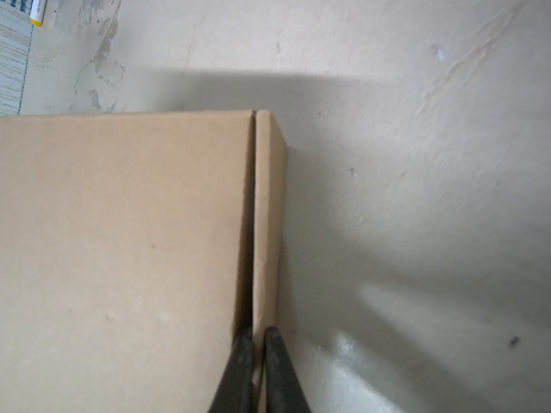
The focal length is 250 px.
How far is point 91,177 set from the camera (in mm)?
107

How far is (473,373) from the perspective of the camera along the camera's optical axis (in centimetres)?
9.7

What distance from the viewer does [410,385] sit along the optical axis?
107mm

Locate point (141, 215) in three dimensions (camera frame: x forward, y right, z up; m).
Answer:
(0.102, -0.056, -0.003)

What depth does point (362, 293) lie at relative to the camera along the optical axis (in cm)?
11.7

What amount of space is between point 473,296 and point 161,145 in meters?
0.130

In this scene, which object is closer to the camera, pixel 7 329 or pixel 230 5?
pixel 7 329

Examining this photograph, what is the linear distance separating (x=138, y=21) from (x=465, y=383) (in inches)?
12.77

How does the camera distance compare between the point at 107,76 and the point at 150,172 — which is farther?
the point at 107,76

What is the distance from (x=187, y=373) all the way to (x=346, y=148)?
0.110 m

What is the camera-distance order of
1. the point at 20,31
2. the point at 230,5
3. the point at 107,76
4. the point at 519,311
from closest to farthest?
the point at 519,311, the point at 230,5, the point at 107,76, the point at 20,31

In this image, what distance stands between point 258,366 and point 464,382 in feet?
0.245

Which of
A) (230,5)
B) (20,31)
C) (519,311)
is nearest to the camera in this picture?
(519,311)

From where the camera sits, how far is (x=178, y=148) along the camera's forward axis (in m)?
0.100

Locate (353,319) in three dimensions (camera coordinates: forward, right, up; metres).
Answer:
(0.119, 0.034, -0.047)

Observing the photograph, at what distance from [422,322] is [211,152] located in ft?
0.339

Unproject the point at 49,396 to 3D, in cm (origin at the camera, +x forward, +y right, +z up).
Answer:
(10.7, -9.9, -7.8)

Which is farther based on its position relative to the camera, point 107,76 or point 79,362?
point 107,76

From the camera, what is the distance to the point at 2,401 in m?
0.111

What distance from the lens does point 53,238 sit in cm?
11.0

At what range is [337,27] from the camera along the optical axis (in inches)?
4.98

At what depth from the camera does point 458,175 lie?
0.330 feet

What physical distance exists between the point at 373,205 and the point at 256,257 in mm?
57
